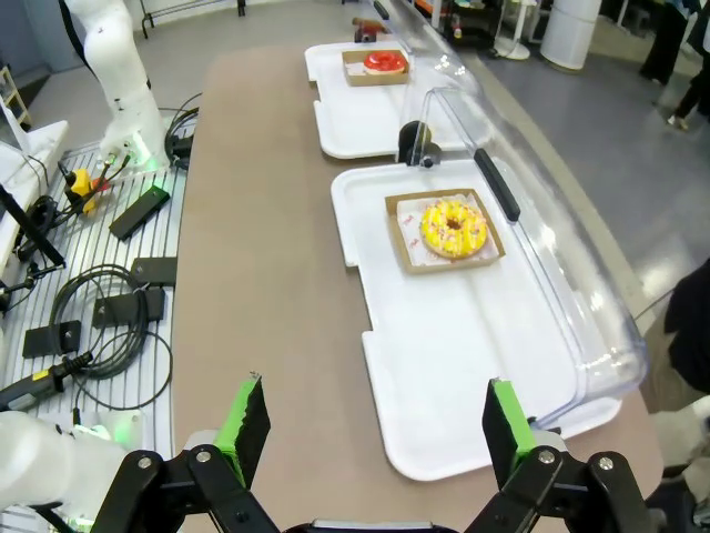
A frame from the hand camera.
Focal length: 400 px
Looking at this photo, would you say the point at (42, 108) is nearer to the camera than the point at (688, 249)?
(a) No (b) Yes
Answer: a
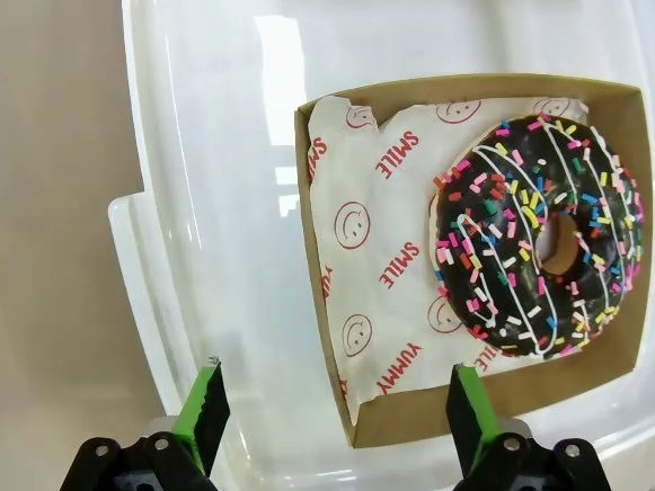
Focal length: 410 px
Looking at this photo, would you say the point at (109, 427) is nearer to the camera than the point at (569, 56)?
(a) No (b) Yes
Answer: a
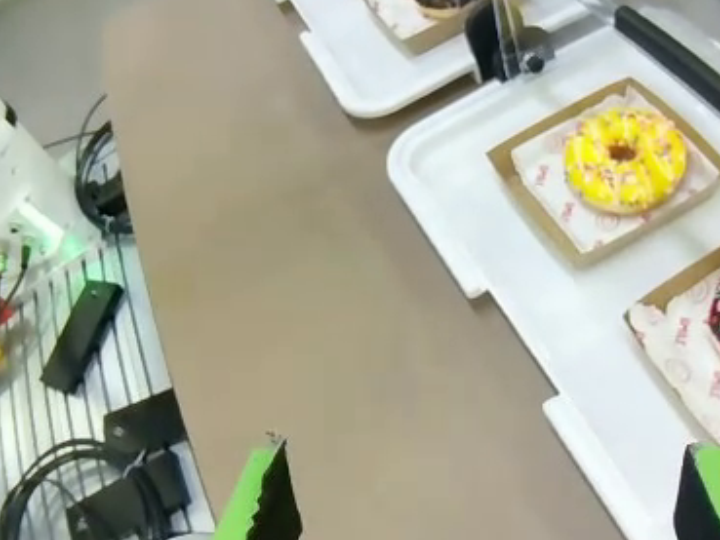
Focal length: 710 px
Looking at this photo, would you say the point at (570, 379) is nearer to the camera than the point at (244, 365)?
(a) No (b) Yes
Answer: b
